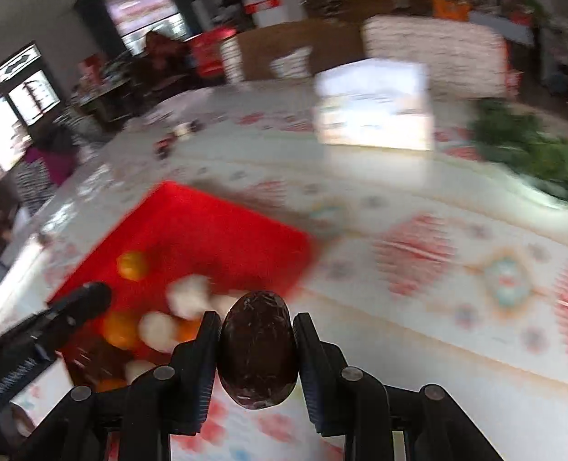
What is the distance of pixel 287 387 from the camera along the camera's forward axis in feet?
0.328

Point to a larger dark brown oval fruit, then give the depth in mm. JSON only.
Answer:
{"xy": [258, 349], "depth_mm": 100}

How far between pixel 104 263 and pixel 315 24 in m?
0.814

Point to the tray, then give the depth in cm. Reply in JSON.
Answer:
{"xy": [204, 224], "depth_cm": 30.8}

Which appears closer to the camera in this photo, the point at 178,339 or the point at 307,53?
the point at 178,339

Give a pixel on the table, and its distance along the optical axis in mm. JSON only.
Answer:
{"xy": [441, 251], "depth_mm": 215}

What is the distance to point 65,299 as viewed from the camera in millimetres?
145

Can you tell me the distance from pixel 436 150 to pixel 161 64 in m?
3.588

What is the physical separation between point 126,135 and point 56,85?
15.601ft

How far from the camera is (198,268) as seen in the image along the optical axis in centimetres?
26.4

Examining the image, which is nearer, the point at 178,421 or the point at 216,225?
the point at 178,421

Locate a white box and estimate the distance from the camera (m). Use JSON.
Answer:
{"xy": [372, 110], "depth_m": 0.299}

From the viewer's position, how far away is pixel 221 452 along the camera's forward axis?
0.145 m

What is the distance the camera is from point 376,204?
271 mm

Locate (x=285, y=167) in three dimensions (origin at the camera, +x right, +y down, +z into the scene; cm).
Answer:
(0.3, -8.1, 35.1)

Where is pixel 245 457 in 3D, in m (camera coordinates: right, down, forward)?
(-0.021, 0.151, 0.140)

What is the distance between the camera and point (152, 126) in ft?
2.183

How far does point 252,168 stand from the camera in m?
0.369

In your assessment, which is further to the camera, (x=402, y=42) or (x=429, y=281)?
(x=402, y=42)

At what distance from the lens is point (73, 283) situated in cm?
27.0
